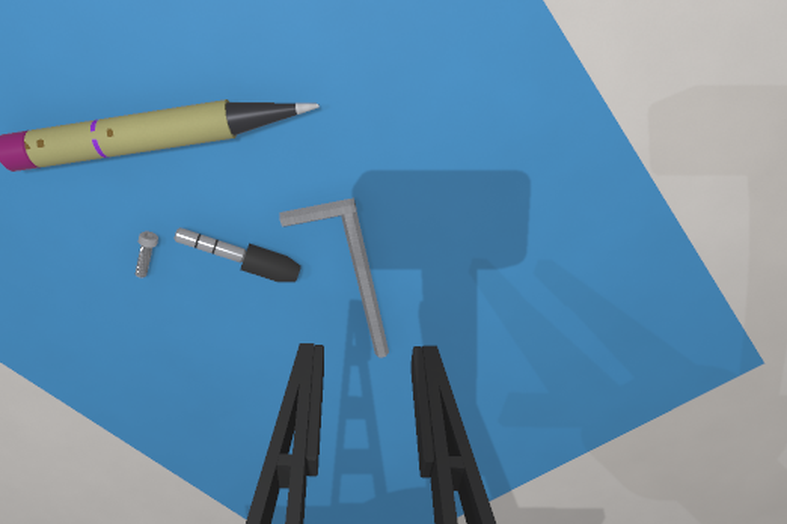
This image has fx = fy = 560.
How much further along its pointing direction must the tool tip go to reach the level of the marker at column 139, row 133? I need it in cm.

Around 10.2 centimetres forward.

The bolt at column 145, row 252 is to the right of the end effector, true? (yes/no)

No

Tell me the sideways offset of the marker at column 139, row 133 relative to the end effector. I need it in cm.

About 8.3 centimetres to the left, I think.

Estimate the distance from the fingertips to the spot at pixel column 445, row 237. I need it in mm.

Approximately 125 millimetres.

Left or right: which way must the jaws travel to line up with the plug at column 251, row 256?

Left.

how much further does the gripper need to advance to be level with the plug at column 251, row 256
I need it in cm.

9.6 centimetres.

